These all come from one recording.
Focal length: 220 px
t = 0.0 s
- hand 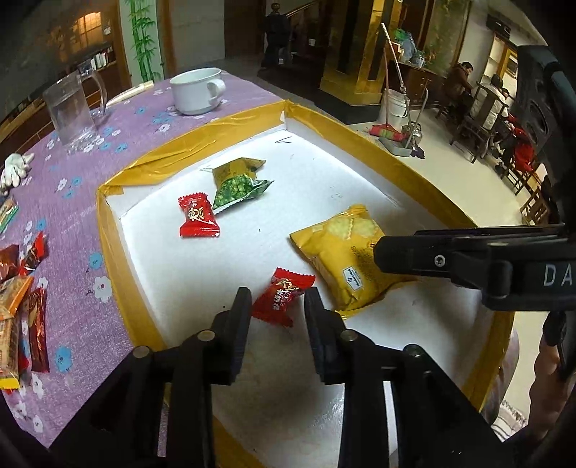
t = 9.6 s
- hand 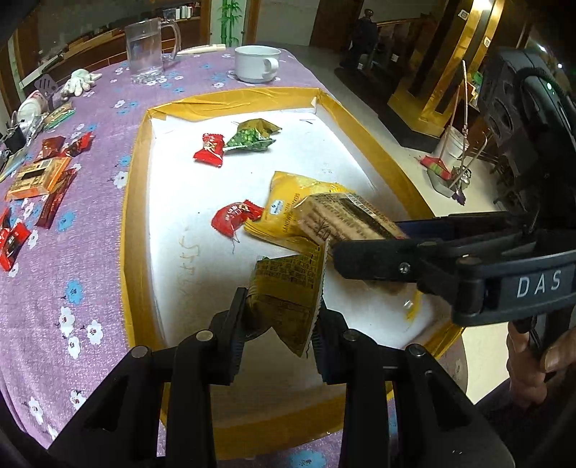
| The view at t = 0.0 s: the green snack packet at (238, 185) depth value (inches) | 7 |
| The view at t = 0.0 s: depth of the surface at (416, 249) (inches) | 3 |
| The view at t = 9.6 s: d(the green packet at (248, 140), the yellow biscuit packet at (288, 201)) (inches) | 4 |
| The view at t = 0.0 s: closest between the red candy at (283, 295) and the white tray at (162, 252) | red candy |
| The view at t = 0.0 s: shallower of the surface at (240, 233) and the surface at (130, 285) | surface at (130, 285) |
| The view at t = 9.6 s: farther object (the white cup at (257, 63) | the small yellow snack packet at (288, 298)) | white cup |
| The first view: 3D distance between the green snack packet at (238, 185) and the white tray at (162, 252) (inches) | 3 |
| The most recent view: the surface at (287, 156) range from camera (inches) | 9 |
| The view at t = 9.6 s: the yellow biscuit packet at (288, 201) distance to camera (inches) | 7 |
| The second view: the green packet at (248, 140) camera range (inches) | 8 |
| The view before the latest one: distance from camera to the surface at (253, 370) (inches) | 5 |
